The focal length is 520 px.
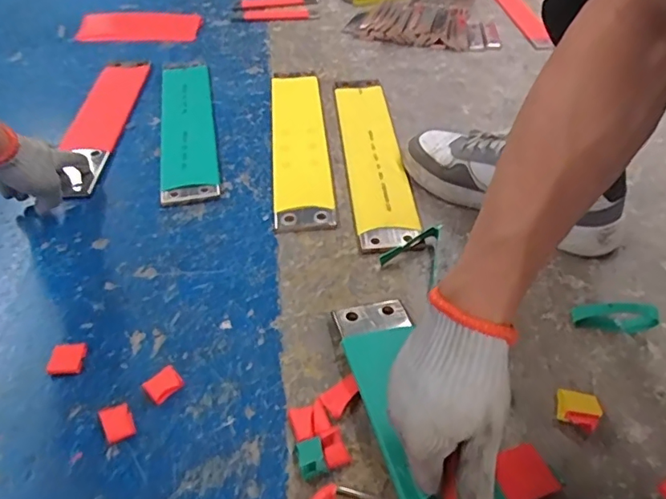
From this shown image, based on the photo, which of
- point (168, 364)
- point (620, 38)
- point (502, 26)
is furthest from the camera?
point (502, 26)

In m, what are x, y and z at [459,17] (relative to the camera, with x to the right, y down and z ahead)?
(0.251, -0.461, 1.034)

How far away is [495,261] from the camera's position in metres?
0.344

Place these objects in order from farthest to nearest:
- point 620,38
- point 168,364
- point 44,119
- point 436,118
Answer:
point 44,119 → point 436,118 → point 168,364 → point 620,38

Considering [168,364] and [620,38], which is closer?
[620,38]

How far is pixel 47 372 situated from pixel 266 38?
2.596ft

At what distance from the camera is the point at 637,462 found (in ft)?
1.454

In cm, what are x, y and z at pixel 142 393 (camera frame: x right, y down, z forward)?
(-18.2, 13.8, 49.8)

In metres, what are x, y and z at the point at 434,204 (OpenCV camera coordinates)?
(0.133, -0.059, 0.686)

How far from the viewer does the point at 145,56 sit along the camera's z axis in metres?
0.967

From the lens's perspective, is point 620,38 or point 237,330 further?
point 237,330

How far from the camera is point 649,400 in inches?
19.01

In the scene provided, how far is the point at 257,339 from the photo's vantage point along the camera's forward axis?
54.2cm

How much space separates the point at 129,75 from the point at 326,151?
41.1cm

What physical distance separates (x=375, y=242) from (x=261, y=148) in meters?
0.260

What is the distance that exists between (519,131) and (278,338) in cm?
31.2

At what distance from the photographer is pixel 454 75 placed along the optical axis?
0.917m

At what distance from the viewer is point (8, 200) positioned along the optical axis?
0.673 meters

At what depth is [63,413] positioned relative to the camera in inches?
19.11

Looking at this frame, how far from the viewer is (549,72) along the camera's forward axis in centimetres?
36.5

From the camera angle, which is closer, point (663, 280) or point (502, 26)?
point (663, 280)

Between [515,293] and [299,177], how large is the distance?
1.395ft

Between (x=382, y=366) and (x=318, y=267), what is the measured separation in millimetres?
155
